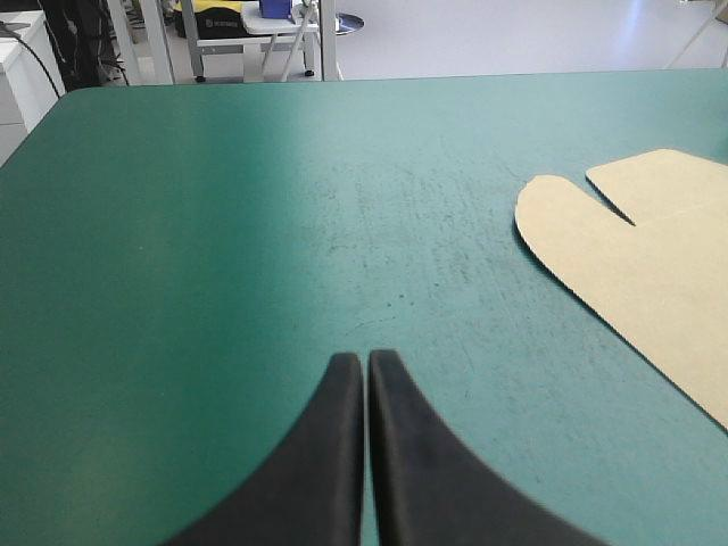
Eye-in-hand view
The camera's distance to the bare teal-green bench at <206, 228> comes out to 0.476 meters.
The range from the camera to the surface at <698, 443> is 0.314 meters.
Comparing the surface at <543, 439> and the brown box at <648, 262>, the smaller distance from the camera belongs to the surface at <543, 439>.
